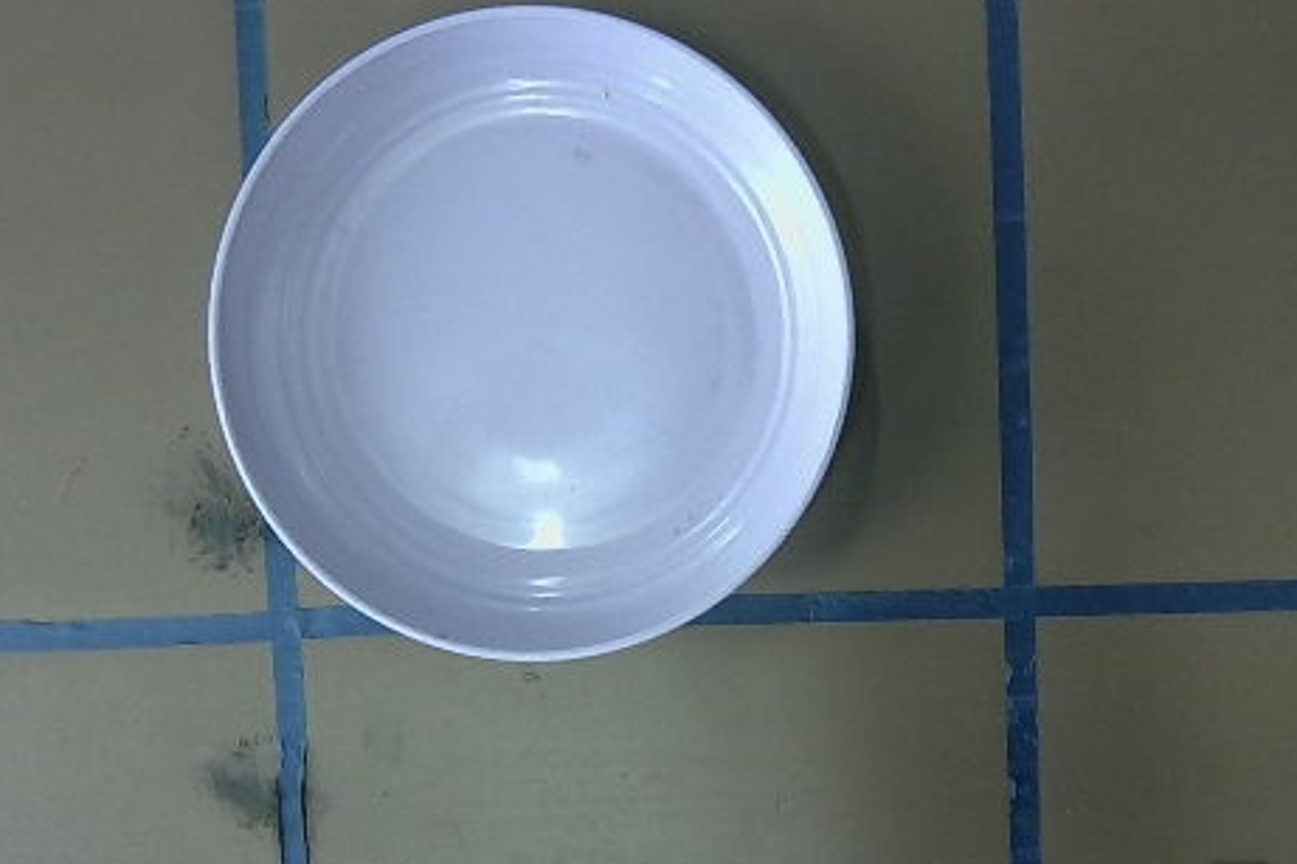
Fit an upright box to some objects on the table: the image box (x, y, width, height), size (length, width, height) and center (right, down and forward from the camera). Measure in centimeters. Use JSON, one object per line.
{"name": "white plate", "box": [208, 6, 644, 653], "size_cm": [19.3, 19.2, 2.3], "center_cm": [-3.6, -3.0, 41.1]}

